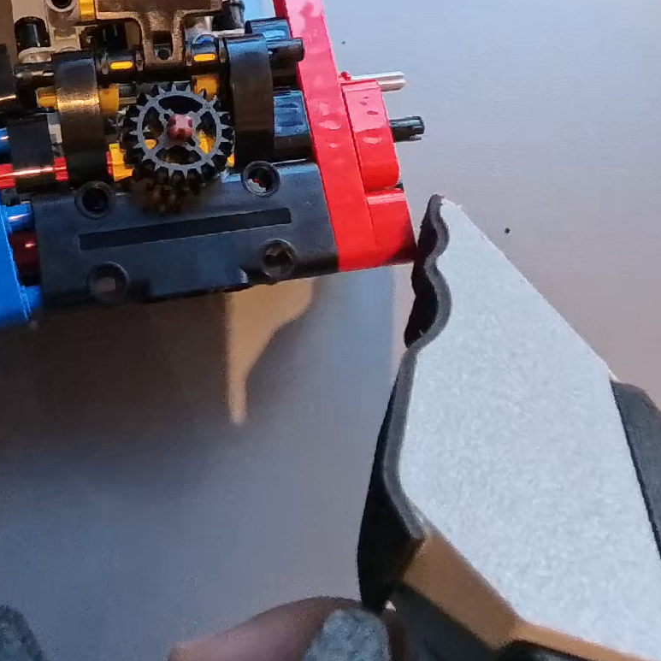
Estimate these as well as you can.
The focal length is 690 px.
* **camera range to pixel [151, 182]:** 0.121 meters
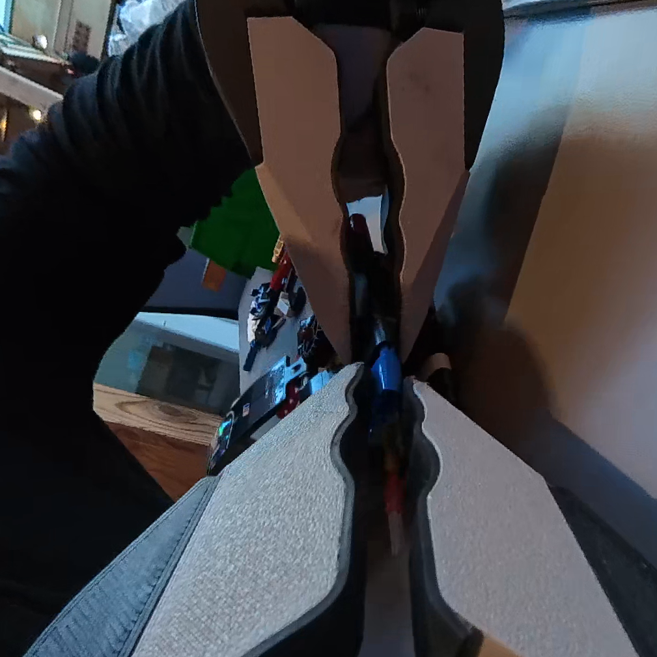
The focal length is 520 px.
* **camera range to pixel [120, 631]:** 0.066 meters
